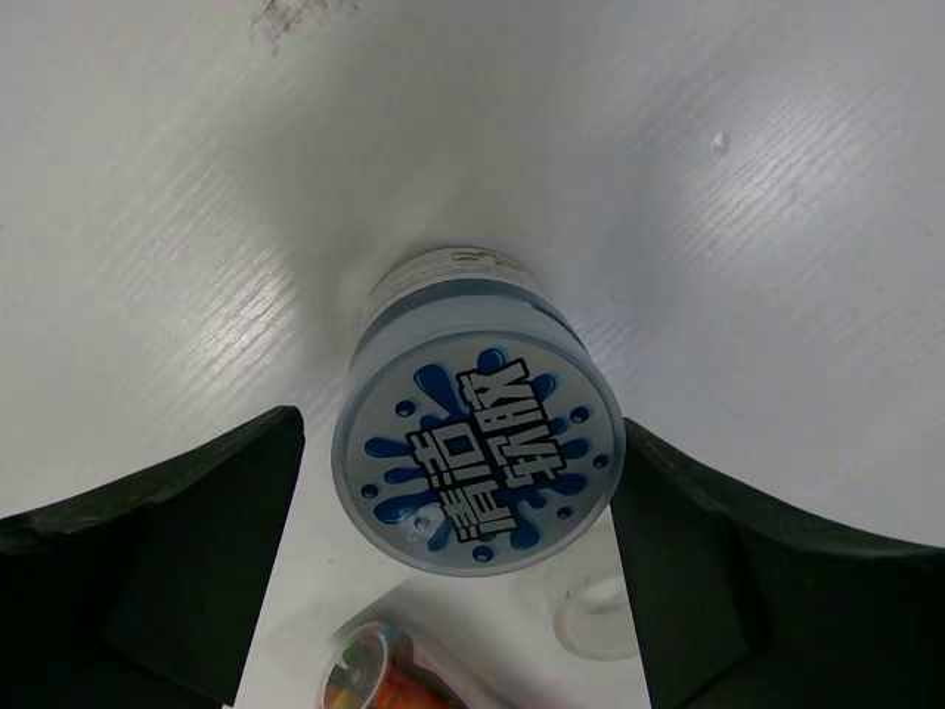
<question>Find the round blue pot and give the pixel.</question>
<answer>(473, 451)</answer>
